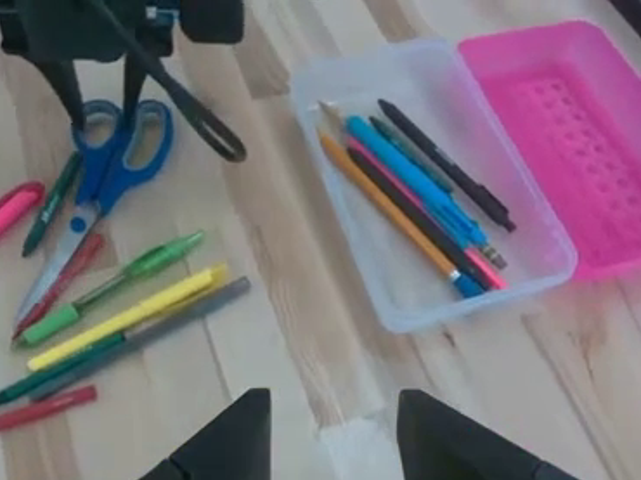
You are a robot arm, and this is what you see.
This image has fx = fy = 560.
Would packing the blue-handled scissors away shrink the tally of items right of the gripper in the camera's view?
no
Is the blue-handled scissors more or less of a hazard to an arm working on the right side of the view than to one on the left?
less
